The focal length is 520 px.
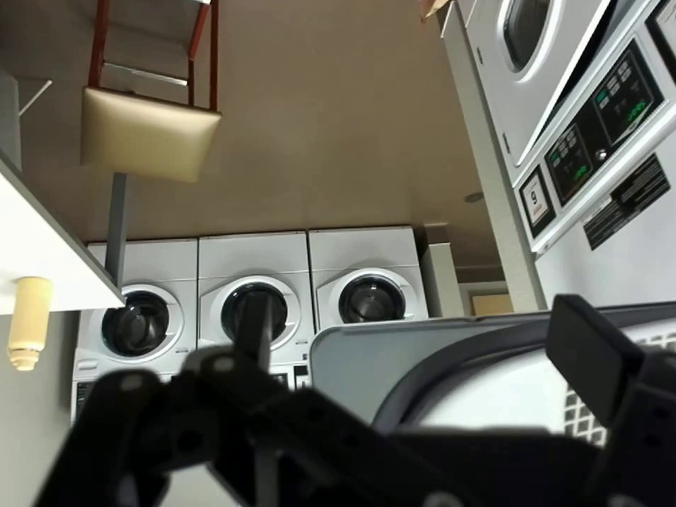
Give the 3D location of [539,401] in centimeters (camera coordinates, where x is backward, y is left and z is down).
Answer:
(-33.0, -12.5, 9.2)

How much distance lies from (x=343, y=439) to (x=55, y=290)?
199.7cm

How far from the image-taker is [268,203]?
339.1 cm

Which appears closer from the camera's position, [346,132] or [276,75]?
[276,75]

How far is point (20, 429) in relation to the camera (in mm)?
2929

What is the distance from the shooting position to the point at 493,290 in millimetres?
4111

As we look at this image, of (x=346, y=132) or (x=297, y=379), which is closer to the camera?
(x=346, y=132)

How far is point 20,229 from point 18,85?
3.875ft

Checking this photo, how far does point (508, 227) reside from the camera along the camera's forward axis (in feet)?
4.607

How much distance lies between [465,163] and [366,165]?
1.924 feet

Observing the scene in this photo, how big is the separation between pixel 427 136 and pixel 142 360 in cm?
237.0

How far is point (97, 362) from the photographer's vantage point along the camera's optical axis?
3476 millimetres

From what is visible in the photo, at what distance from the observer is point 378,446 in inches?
3.31

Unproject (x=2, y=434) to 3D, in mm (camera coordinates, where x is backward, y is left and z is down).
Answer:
(-2781, 1867, 1006)

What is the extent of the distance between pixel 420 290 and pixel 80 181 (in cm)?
226.9

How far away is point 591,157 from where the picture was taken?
3.346ft

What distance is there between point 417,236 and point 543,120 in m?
2.759

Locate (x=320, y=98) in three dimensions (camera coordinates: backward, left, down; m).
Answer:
(-2.483, 0.088, -0.743)

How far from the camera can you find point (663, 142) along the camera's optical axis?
83.3cm

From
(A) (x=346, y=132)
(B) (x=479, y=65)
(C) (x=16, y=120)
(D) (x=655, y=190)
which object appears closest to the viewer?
(D) (x=655, y=190)

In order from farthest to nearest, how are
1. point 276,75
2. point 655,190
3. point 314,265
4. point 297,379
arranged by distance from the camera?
point 314,265, point 297,379, point 276,75, point 655,190

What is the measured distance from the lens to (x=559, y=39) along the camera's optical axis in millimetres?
1056

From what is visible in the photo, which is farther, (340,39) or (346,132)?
(346,132)
